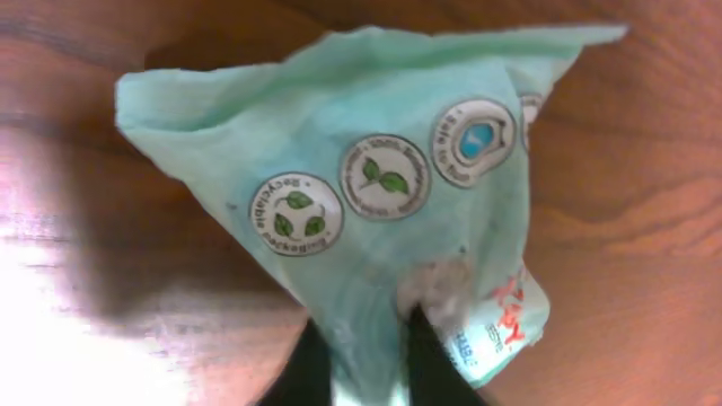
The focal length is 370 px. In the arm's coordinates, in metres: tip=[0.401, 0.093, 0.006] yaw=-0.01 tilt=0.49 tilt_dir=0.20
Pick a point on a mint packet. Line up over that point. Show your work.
Mint packet: at (346, 150)
Spot straight below the gripper: (333, 305)
Offset right in the image ≈ -0.008 m, after correcting for the viewing angle (in raw pixels, the point is right of the landing spot)
Offset up in the image ≈ 0.052 m
Image right, in the arm's axes = (cos(yaw), sin(yaw)) = (cos(-0.01), sin(-0.01)) = (1.000, -0.010)
Image up, in the arm's axes = (-sin(yaw), cos(yaw)) = (0.010, 1.000)
Move = offset right × image right + offset up × image up = -0.008 × (1.000, -0.010) + 0.052 × (0.010, 1.000) = (-0.007, 0.052) m
Goal = tip + move = (0.401, 0.093) + (-0.007, 0.052) = (0.394, 0.145) m
Length of the move = √((-0.007)² + 0.052²) = 0.052 m
Lined up before moving (within 0.02 m)? 0.052 ≥ 0.02, so no
